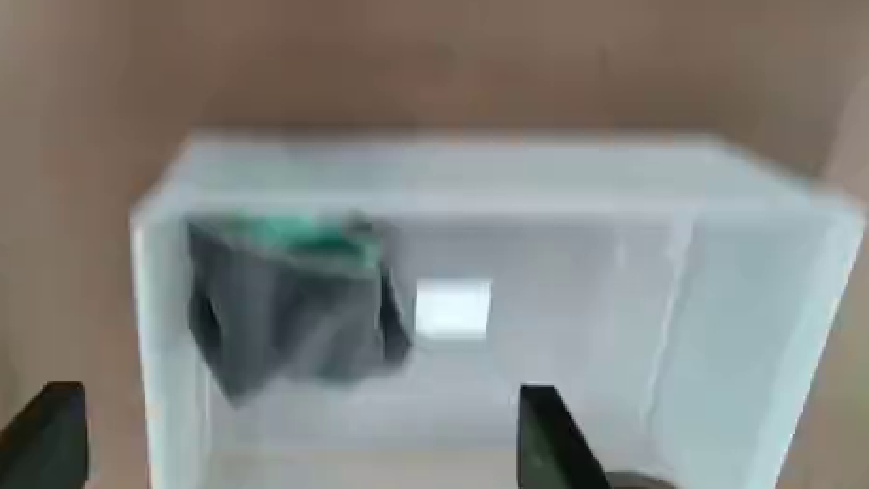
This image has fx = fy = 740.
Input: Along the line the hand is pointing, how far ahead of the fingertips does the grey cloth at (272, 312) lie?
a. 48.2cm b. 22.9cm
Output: b
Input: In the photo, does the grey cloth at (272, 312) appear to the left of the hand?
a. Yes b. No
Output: a
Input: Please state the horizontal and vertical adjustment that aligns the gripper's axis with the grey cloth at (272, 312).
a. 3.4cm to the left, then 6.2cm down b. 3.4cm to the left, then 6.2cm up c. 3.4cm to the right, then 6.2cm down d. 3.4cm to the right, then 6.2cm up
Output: a
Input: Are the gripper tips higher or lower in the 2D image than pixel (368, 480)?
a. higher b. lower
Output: a
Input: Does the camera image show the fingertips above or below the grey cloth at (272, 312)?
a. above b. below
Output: b
